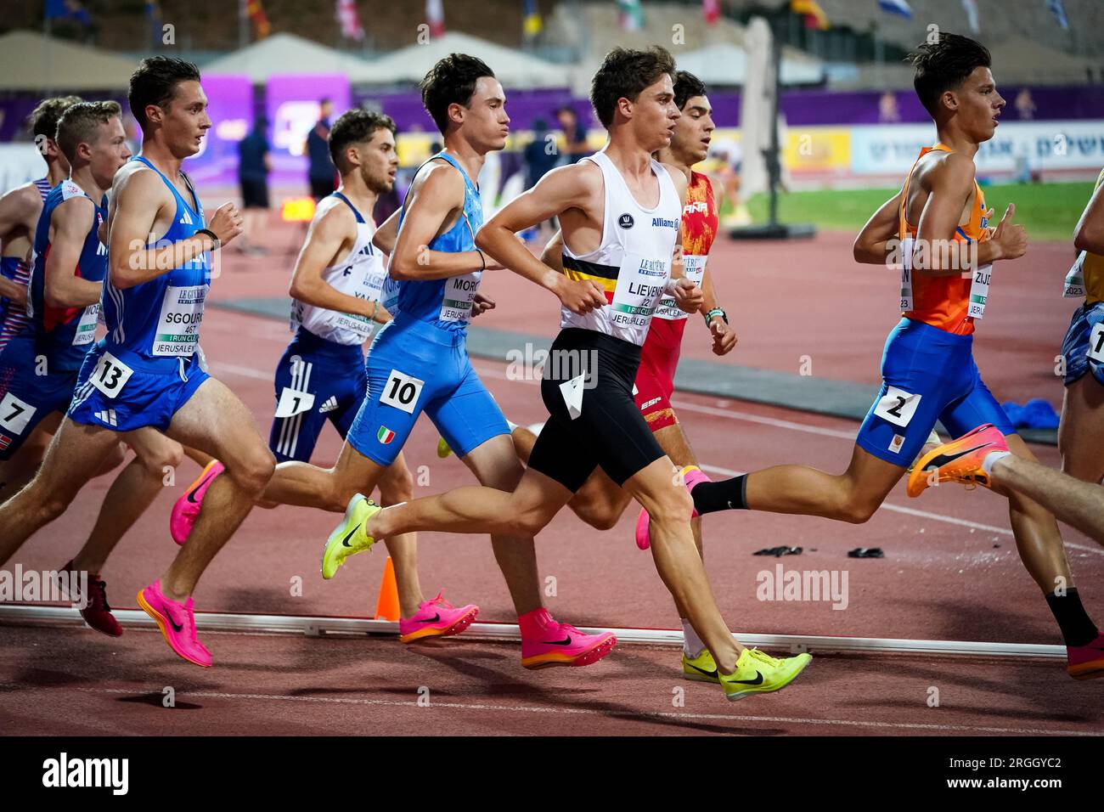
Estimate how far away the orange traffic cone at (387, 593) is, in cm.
674.2
